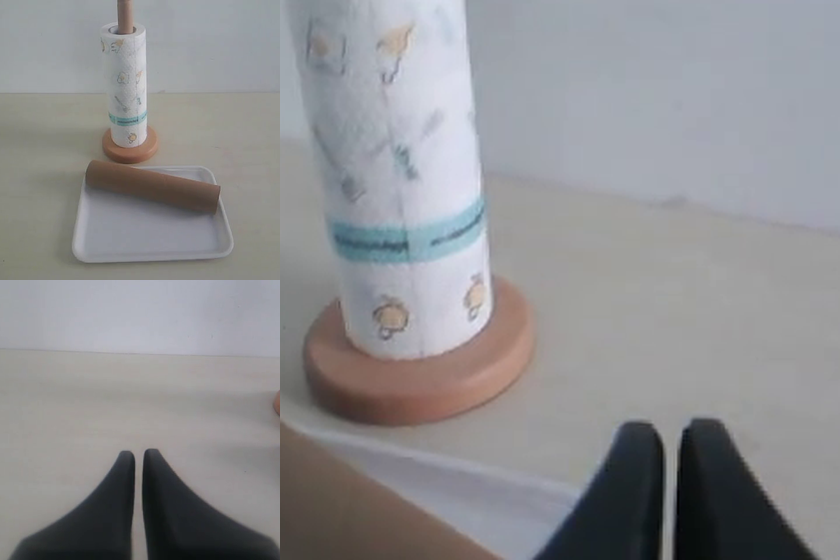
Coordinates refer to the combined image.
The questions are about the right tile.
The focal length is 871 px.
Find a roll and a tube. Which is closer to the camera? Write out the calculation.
Roll: pixel (383, 92), depth ≈ 40.4 cm
Tube: pixel (293, 507), depth ≈ 35.9 cm
Comparison: 35.9 < 40.4
Closer to the camera: tube
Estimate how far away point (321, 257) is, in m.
0.608
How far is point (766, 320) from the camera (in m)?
0.557
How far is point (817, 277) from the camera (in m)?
0.603
